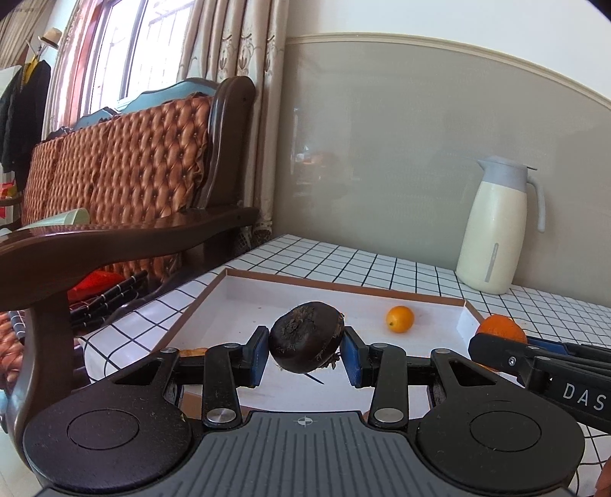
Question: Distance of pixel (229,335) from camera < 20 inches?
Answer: yes

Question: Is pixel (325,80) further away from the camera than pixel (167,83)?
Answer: no

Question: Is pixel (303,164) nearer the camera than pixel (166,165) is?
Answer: no

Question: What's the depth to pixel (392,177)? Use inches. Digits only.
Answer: 24.9

